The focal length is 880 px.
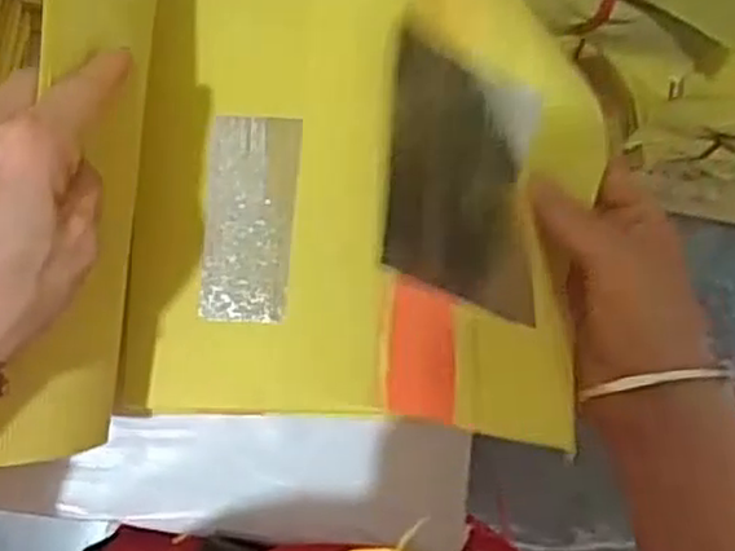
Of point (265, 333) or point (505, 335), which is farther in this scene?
point (265, 333)

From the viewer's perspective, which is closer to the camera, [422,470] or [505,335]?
[505,335]

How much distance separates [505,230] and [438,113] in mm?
55

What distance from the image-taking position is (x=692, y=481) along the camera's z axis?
0.358 m

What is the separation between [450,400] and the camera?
0.310 m

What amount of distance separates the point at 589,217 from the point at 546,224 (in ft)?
0.062

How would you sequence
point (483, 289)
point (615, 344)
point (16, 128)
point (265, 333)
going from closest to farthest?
point (16, 128)
point (483, 289)
point (615, 344)
point (265, 333)

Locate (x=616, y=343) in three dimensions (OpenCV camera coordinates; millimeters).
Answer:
(97, 26, 368)

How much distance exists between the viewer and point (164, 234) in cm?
42.4

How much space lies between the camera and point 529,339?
34.7cm

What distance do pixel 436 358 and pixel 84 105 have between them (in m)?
0.148

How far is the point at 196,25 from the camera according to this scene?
448 millimetres

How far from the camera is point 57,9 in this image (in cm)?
29.3

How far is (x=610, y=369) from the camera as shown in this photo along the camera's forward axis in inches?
14.33

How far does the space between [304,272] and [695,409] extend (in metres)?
0.178

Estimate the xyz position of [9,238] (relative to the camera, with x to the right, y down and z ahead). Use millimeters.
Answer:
(-110, -11, 259)

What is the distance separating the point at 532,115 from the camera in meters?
0.371

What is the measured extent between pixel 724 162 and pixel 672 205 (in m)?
0.099

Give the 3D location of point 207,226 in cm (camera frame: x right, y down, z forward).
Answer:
(-8.0, -2.4, 42.8)

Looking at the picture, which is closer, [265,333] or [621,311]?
[621,311]

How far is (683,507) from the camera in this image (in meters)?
0.360

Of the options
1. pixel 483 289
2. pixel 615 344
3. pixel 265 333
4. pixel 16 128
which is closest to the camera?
pixel 16 128

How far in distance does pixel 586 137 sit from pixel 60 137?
0.231m
